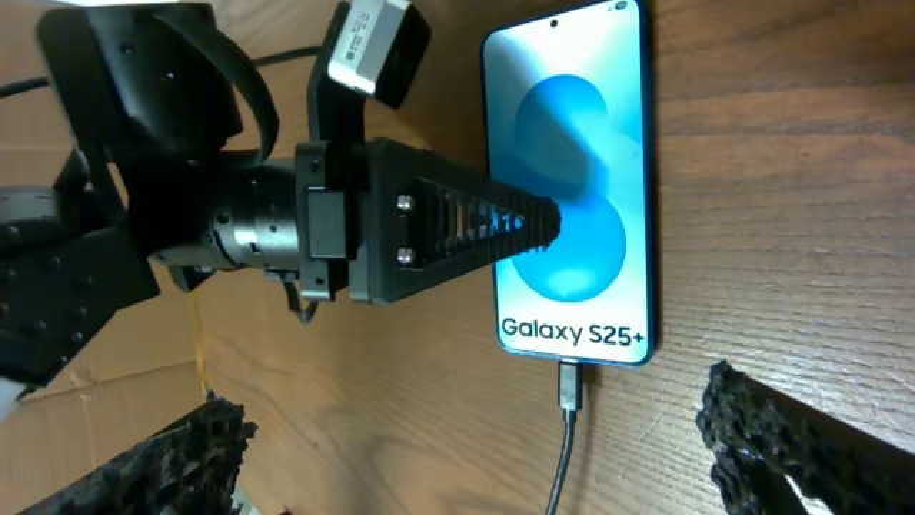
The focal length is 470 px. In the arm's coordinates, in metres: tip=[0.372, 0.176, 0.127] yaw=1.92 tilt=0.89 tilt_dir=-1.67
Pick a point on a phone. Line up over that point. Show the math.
Phone: at (566, 65)
Spot straight below the gripper: (709, 325)
Offset right in the picture ≈ -0.059 m
Offset up in the picture ≈ 0.111 m
Picture right, in the arm's axes = (cos(yaw), sin(yaw)) = (cos(1.92), sin(1.92)) = (-0.342, 0.940)
Picture up, in the arm's axes = (-sin(yaw), cos(yaw)) = (-0.940, -0.342)
Move = offset right * picture right + offset up * picture up = -0.059 * (-0.342, 0.940) + 0.111 * (-0.940, -0.342) = (-0.084, -0.093) m
Goal = tip + move = (0.372, 0.176) + (-0.084, -0.093) = (0.288, 0.083) m
Distance to move = sqrt((-0.084)^2 + (-0.093)^2) = 0.125 m
Lined up before the move (within 0.02 m)? 0.125 >= 0.02, so no
